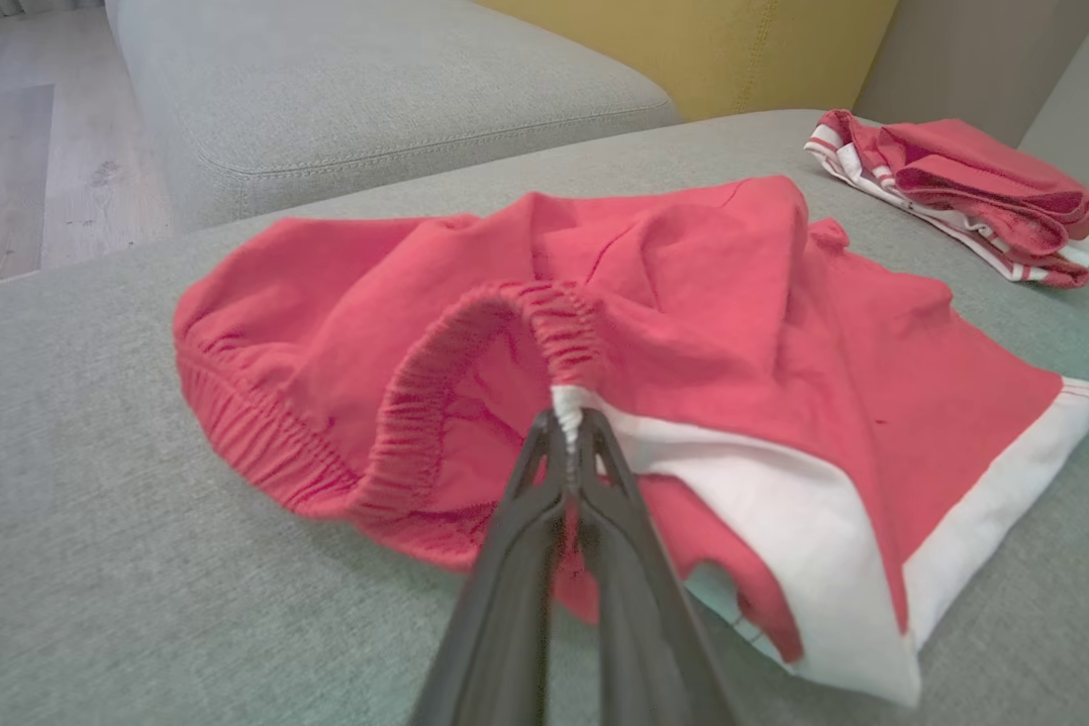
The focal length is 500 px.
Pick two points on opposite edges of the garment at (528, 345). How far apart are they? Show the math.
Real span ≈ 25.9 cm
Edge pixels: (230, 255), (1033, 500)
Span in the image = √((1033 - 230)² + (500 - 255)²) = 840 px
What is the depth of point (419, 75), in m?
0.50
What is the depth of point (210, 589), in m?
0.12
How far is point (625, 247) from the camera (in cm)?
15.0
